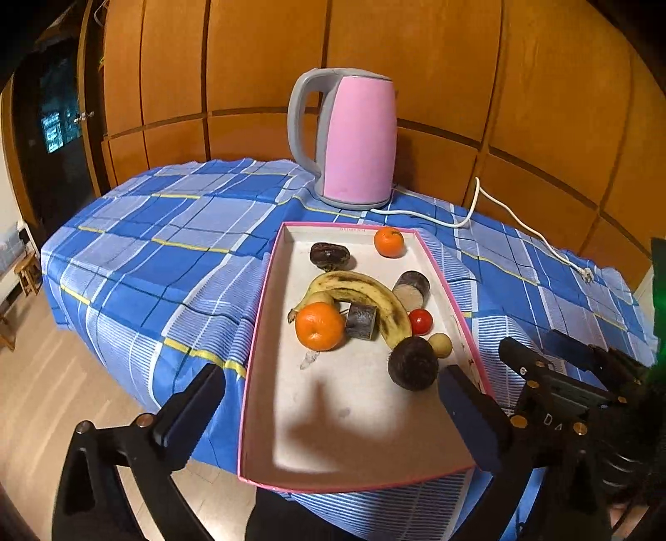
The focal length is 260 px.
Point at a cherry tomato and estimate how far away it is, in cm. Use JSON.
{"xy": [419, 318], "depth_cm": 22.8}
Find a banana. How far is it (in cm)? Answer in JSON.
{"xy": [348, 286], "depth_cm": 25.3}
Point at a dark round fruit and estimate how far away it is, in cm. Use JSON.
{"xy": [412, 361], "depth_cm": 18.6}
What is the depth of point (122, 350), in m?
0.208
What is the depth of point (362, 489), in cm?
11.7
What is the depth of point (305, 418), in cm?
17.5
